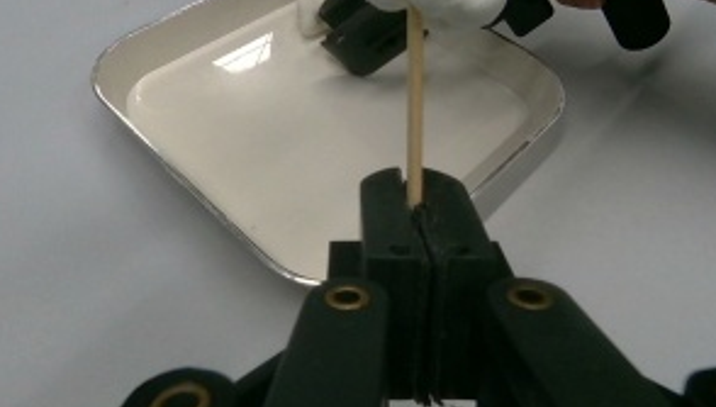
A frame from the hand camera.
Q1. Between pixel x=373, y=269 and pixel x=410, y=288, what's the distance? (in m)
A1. 0.006 m

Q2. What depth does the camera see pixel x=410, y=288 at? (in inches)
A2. 3.2 in

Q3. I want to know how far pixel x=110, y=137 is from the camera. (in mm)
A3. 206 mm

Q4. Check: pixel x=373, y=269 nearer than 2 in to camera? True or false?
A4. false

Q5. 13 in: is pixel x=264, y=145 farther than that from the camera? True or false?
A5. false

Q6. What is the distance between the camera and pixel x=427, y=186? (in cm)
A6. 10.1 cm

